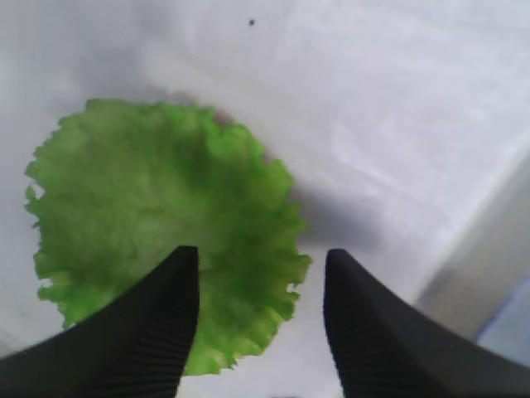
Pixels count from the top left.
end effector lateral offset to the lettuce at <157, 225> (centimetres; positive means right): -3.8
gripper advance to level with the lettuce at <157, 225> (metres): 0.024
